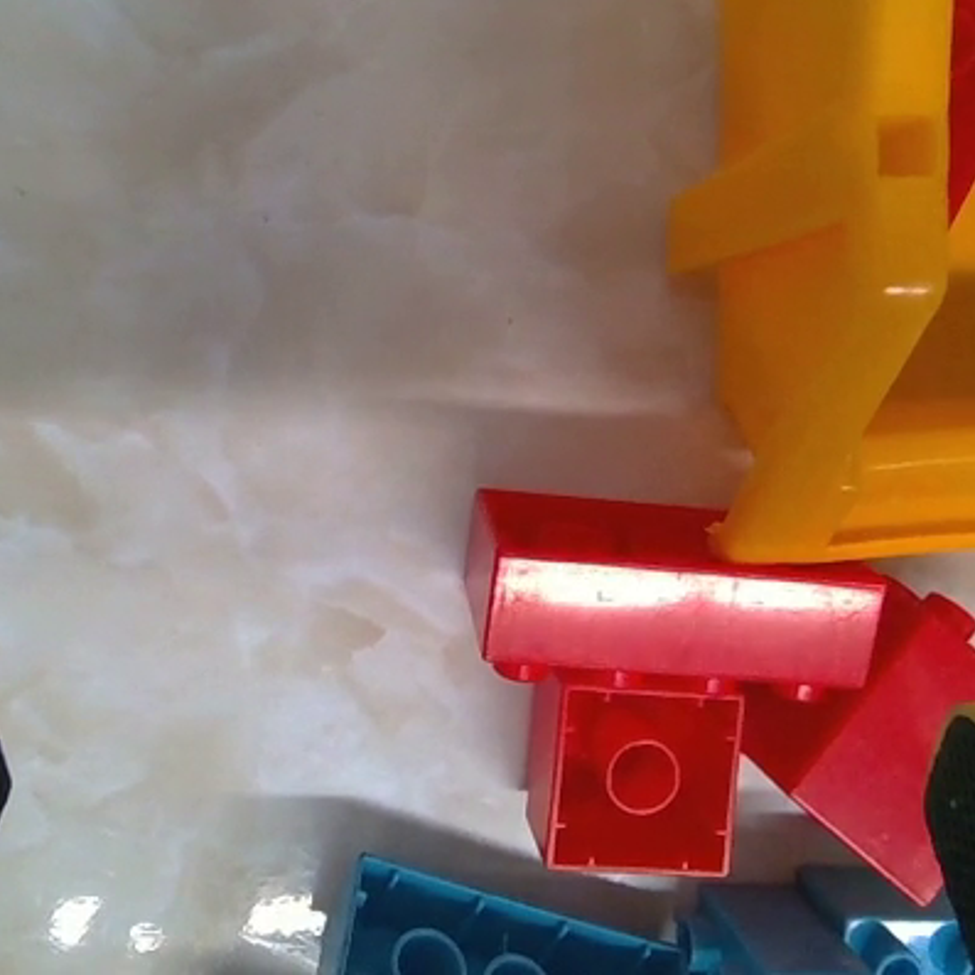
**Estimate the distance between the camera and the blue brick seen at x=411, y=924. Report lengths in metres.**
About 0.169 m from the camera.

**How much should the claw move across and up or down to aim at the blue brick seen at x=411, y=924, in metres?**
I'd say 0.008 m to the left and 0.086 m down.

